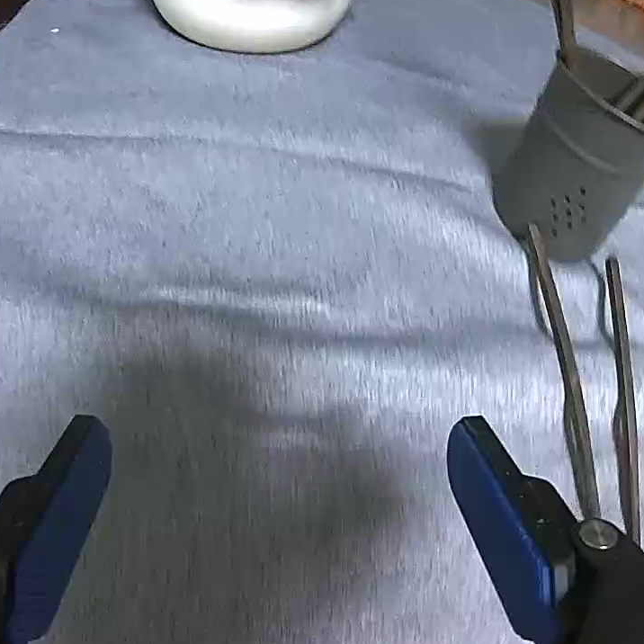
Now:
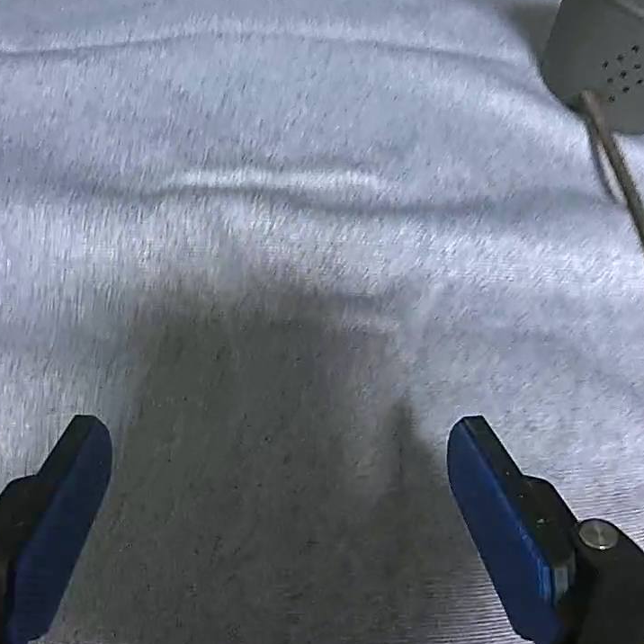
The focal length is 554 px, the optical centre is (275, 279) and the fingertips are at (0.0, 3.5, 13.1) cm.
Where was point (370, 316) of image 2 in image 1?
[310, 436]
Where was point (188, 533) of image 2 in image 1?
[149, 612]
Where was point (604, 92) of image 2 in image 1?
[548, 226]
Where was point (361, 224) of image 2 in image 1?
[310, 351]
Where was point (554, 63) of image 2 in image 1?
[506, 193]
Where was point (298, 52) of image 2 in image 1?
[269, 166]
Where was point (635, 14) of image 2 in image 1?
[585, 161]
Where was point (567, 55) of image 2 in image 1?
[518, 190]
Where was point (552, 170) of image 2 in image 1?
[490, 301]
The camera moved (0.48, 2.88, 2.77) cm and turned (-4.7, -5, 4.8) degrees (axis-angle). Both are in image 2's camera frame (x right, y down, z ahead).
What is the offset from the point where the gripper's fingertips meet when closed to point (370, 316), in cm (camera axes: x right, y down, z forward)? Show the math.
In image 1: (310, 436)
Lens distortion: too large to triangulate
Depth: about 17.6 cm
Right of the camera = (x - centre x) * depth / focal length = (370 - 275) * 17.6 / 554 = 3.0 cm
Down from the camera = (y - centre y) * depth / focal length = (316 - 279) * 17.6 / 554 = 1.2 cm
From the fingertips = (right, down, depth) - fingertips = (3.0, 1.2, 17.6) - (0.0, 3.5, 13.1) = (3.0, -2.3, 4.5) cm
Would closing now pinch that exact spot? no
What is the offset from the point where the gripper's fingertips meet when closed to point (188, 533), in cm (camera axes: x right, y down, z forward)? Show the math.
In image 1: (149, 612)
Lens distortion: too large to triangulate
Depth: about 13.8 cm
Right of the camera: about -2.4 cm
Down from the camera: about 6.9 cm
From the fingertips = (right, down, depth) - fingertips = (-2.4, 6.9, 13.8) - (0.0, 3.5, 13.1) = (-2.4, 3.4, 0.7) cm
Would closing now pinch that exact spot? no
